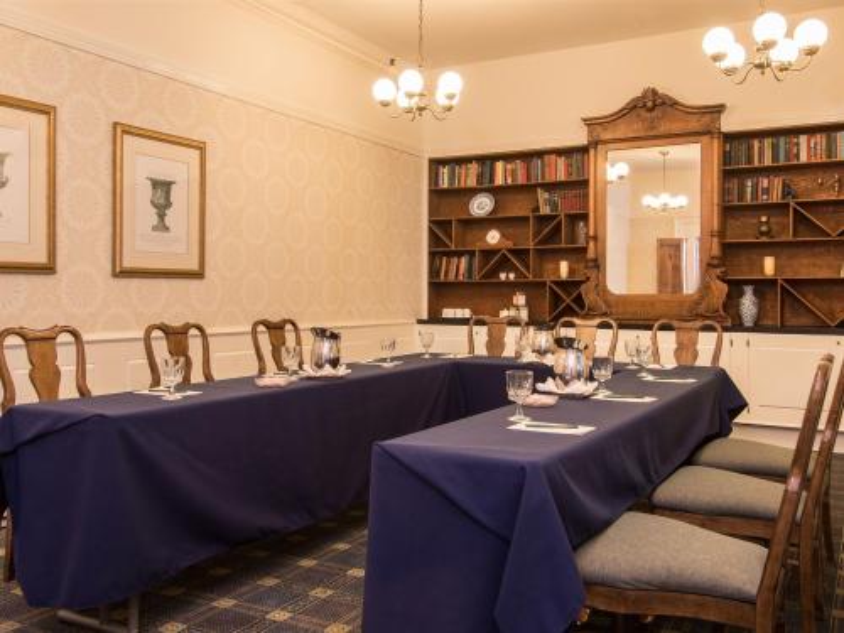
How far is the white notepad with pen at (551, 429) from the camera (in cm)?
250.0
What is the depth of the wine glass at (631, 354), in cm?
467.0
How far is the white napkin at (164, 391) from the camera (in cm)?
337.5
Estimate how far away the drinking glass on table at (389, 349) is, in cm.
488.9
